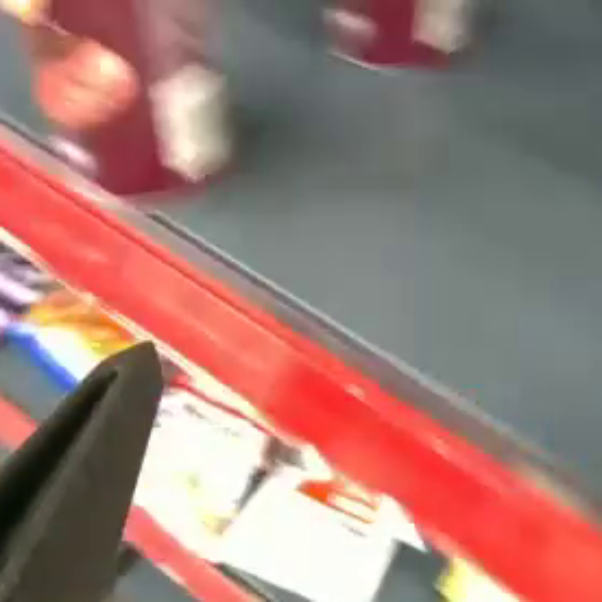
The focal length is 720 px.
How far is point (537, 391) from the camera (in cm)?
24.0
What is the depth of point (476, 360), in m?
0.246
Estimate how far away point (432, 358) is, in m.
0.244
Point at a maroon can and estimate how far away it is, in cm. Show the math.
Position in the image: (391, 33)
Endpoints: (330, 33), (470, 33)
Span in pixels = 470 - 330 = 140 px
True span ~ 6.9 cm
Depth = focal length * true span / span in pixels = 720 * 6.9 / 140 = 35.5 cm
